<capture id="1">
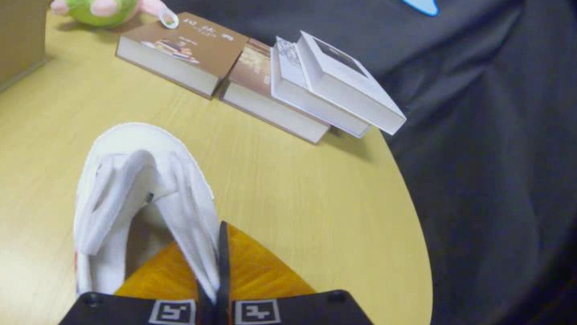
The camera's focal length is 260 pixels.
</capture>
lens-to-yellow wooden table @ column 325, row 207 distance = 32.3 cm
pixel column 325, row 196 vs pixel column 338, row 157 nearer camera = Pixel column 325, row 196
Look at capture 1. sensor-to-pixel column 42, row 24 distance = 15.6 cm
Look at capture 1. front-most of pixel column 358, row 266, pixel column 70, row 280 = Pixel column 70, row 280
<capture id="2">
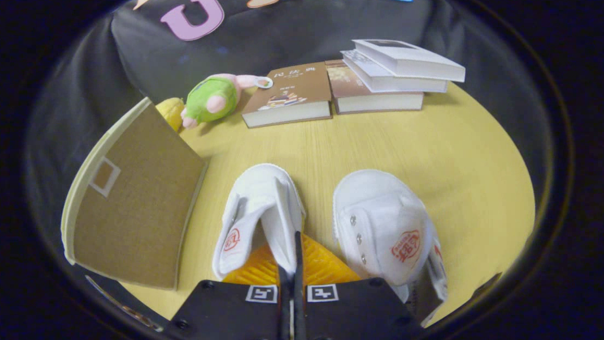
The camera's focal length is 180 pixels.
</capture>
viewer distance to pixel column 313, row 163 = 24.0 cm
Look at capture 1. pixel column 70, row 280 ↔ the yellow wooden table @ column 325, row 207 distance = 27.8 cm
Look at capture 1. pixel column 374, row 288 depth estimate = 28.7 cm
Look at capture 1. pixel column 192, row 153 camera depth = 25.8 cm
